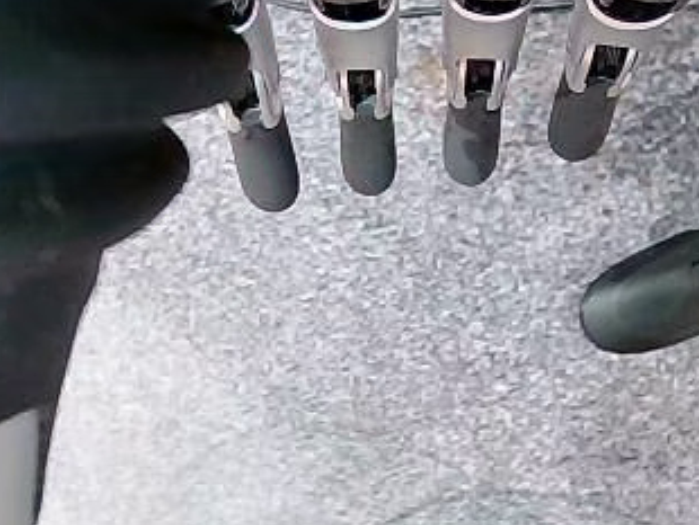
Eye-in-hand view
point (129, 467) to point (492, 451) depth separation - 5.8 inches
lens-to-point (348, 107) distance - 6.4 inches
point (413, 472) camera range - 23.4 inches
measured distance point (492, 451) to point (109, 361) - 14.7 inches
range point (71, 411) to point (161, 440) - 4.1 inches
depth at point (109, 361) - 27.3 inches
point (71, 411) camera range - 28.6 inches
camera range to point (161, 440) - 27.2 inches
